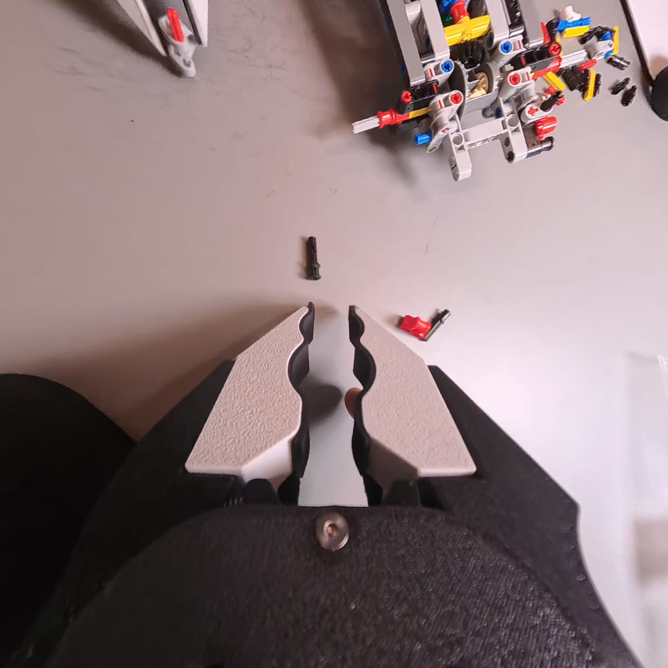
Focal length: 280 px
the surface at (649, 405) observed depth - 203mm
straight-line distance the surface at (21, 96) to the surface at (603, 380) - 379mm
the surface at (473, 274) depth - 183mm
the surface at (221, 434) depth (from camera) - 71mm
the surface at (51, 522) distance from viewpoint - 112mm
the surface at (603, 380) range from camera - 197mm
